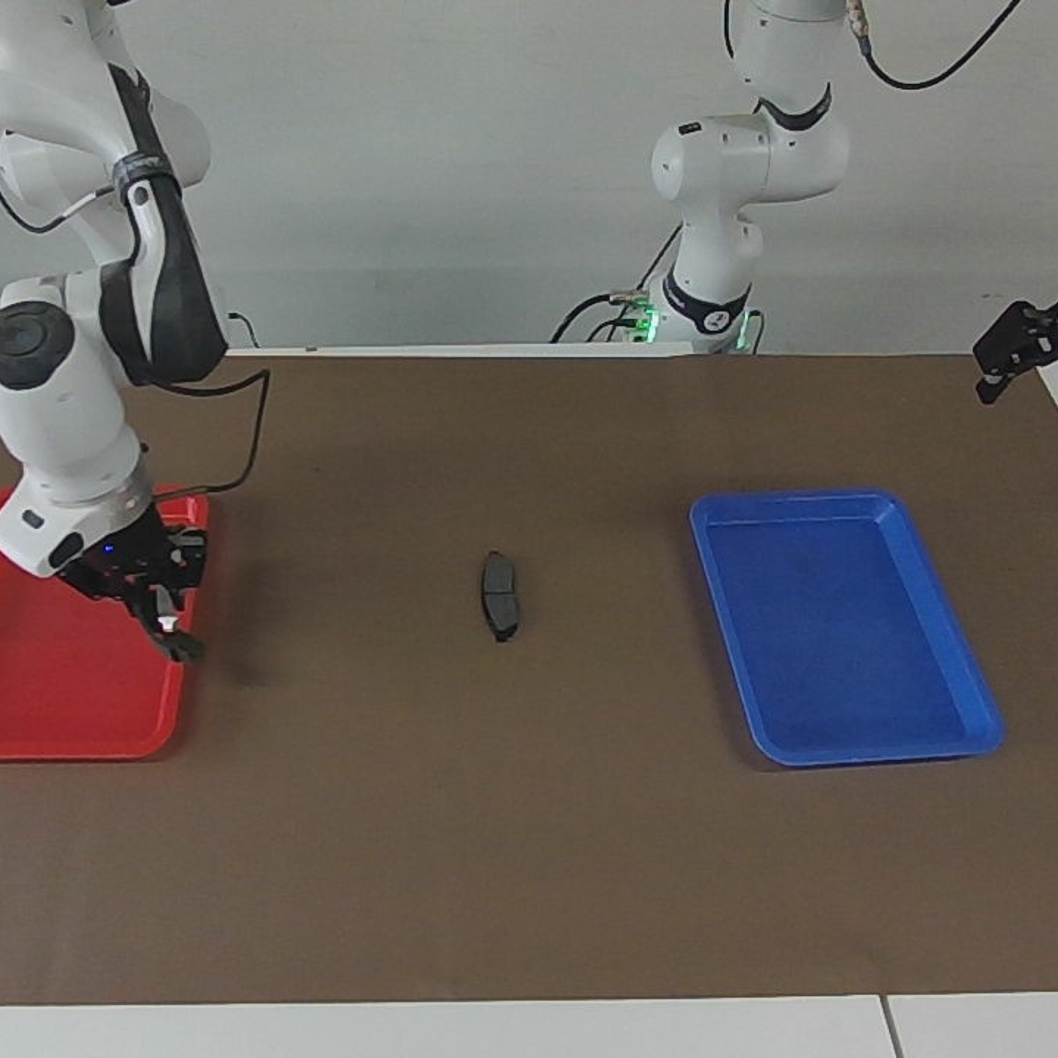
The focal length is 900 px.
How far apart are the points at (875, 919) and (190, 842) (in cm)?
64.1
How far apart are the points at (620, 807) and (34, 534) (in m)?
0.595
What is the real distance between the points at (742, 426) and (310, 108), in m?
0.971
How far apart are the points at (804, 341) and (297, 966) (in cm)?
184.6
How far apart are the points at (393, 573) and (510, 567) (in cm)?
13.6
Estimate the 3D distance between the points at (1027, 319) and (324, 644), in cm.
70.6
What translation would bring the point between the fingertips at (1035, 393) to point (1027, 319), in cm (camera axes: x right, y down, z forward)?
-6.5, -4.3, -8.9
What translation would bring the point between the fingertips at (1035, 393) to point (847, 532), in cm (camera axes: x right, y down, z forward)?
-2.7, 12.2, 29.6
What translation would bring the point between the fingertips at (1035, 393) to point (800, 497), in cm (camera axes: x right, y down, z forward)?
-8.0, 8.0, 30.2
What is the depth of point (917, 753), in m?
0.907
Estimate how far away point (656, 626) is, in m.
1.007
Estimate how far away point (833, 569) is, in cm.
105.0
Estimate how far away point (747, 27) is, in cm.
103.1
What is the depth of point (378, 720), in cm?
93.6
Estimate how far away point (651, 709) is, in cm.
94.7
